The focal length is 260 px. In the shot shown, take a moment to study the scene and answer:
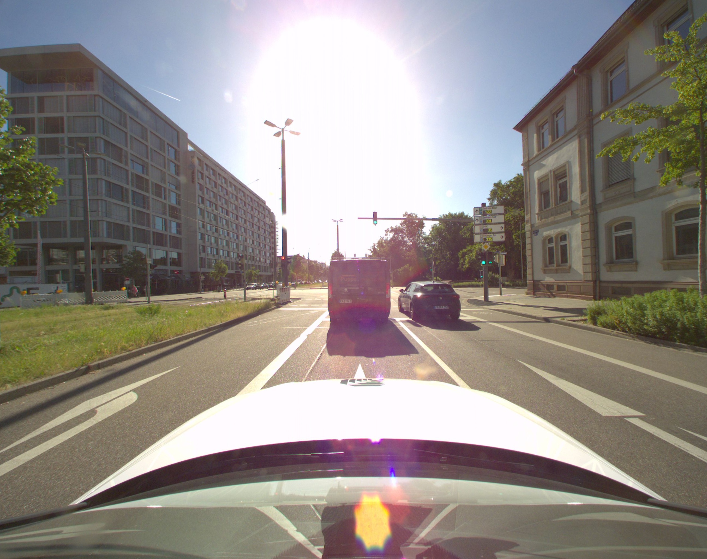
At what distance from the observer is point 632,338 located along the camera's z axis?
6.43m

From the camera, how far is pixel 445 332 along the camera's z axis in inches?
295

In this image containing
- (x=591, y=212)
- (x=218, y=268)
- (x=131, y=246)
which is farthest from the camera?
(x=218, y=268)

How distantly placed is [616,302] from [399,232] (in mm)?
64469

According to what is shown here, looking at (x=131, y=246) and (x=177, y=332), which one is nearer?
(x=177, y=332)

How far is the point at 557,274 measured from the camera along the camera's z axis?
1616 centimetres

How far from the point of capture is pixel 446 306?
9.21 metres

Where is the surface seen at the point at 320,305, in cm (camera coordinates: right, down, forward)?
(-228, 162, 1606)

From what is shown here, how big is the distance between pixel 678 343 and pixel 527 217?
15.2 meters

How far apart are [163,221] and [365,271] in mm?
59555

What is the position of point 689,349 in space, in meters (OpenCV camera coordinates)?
(6.73, 1.44, 5.38)

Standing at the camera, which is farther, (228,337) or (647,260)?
(647,260)

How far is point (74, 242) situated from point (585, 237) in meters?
60.3

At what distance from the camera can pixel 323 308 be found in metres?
14.4

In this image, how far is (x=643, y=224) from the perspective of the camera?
11314 mm

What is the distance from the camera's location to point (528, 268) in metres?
18.7

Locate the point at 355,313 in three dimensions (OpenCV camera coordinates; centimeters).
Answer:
(-11, 111, 836)

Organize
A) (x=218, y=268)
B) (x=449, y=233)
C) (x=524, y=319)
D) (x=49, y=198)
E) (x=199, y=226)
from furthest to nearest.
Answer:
(x=449, y=233)
(x=199, y=226)
(x=218, y=268)
(x=524, y=319)
(x=49, y=198)

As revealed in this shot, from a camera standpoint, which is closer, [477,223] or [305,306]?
[305,306]

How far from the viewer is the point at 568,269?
15.3m

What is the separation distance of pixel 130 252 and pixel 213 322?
144 feet

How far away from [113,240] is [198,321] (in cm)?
4670

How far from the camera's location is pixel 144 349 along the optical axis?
5.56 metres
